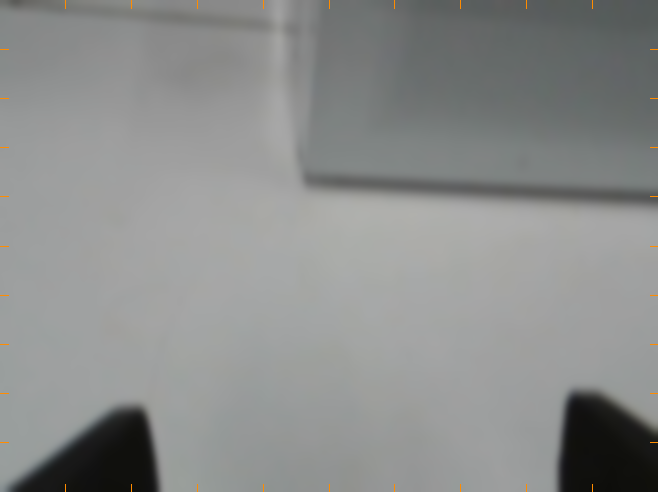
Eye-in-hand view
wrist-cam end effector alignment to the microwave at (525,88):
4.8 inches right, 1.6 inches up
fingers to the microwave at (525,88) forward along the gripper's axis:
15.4 inches
